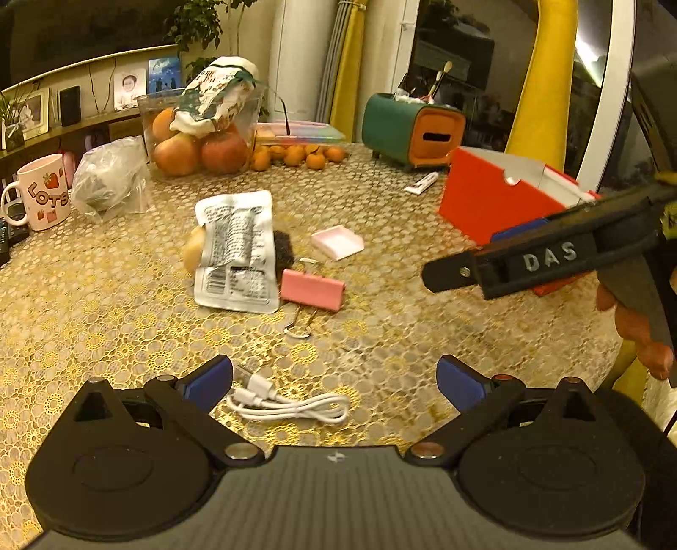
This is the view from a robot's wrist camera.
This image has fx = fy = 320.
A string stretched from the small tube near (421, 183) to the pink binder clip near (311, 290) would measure 0.361 m.
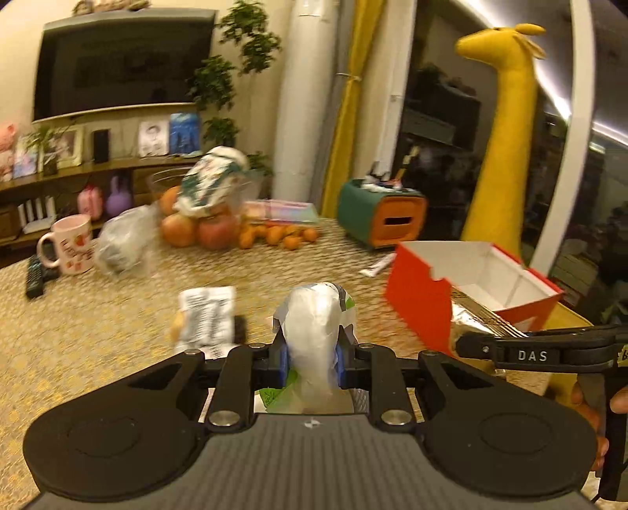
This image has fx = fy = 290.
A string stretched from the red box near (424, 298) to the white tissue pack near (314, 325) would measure 0.339 m.
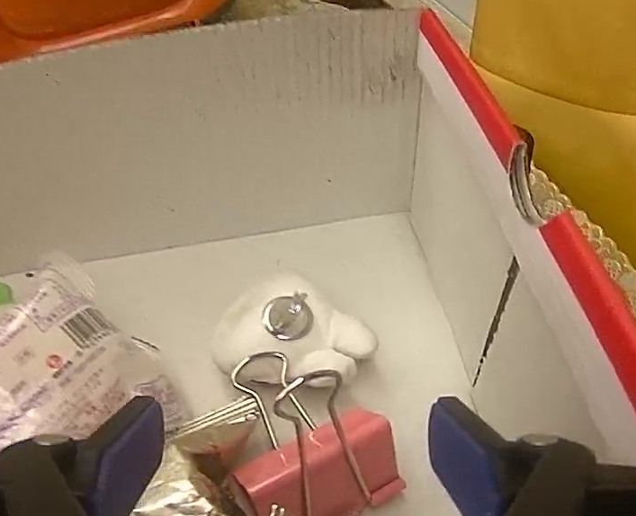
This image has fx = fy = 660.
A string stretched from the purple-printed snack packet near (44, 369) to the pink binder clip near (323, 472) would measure 0.091 m.
